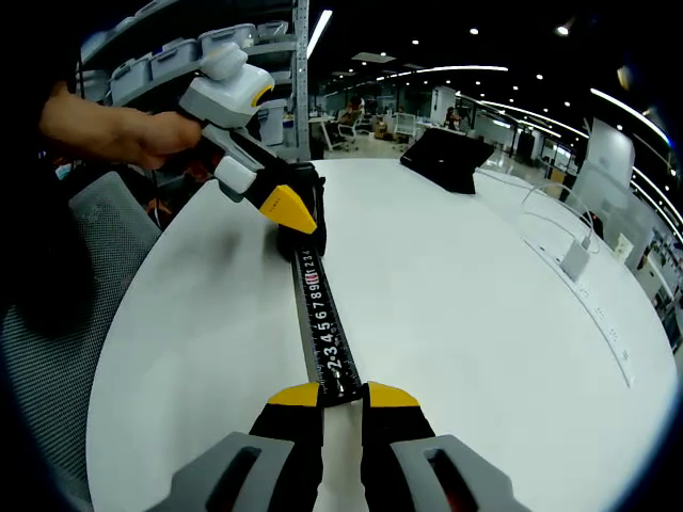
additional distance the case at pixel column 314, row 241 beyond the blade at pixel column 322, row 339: 83 mm
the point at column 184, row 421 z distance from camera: 100 mm
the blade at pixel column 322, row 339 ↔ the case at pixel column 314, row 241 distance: 110 mm
